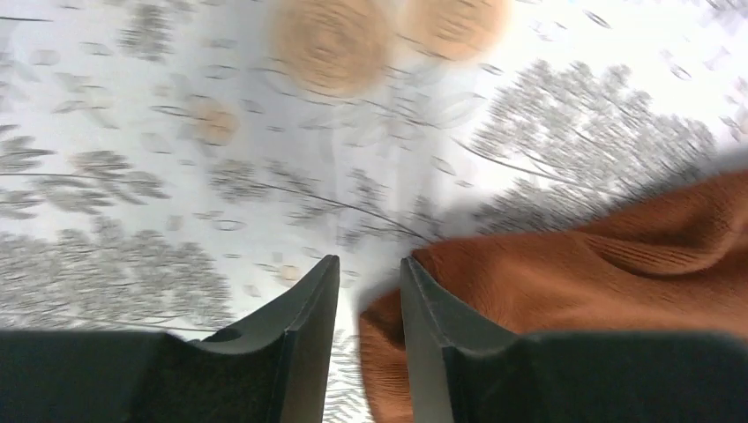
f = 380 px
Which way should the end effector shift to line up with the brown cloth at 642,270, left or right? right
